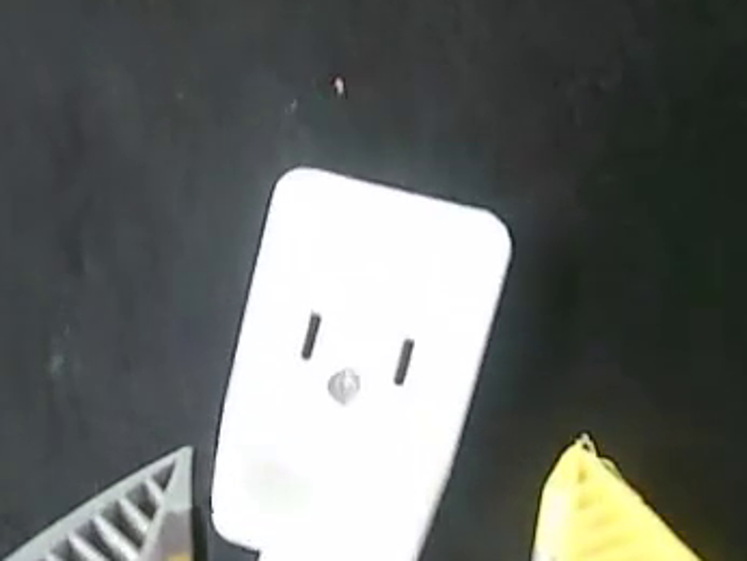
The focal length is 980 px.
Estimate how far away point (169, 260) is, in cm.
15.0
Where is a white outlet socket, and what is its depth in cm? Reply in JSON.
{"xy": [361, 376], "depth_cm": 12.5}
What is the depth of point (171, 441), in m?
0.151
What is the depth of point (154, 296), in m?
0.151
